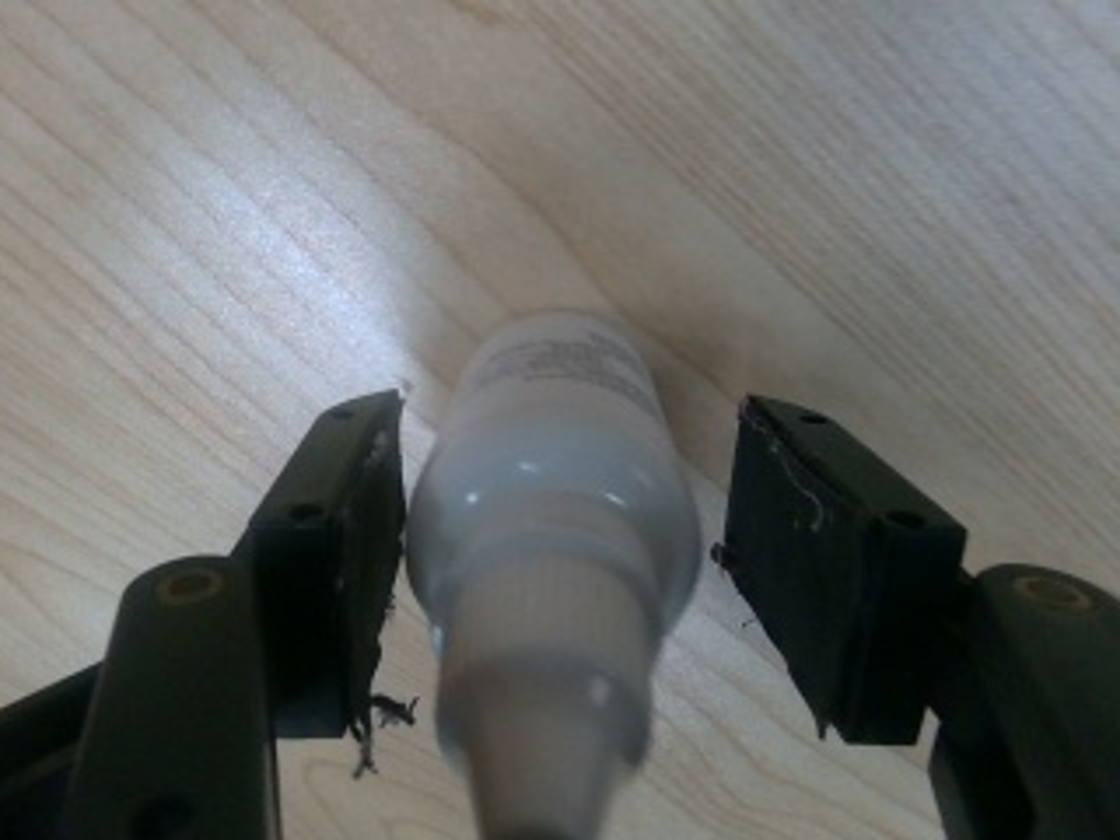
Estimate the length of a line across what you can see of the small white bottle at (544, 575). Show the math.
Physical span ≈ 2.8 cm
Edge pixels: (411, 575), (694, 575)
Span in pixels = 694 - 411 = 283 px
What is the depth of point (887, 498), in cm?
7.2
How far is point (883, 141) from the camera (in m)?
0.107
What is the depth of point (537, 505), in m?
0.071
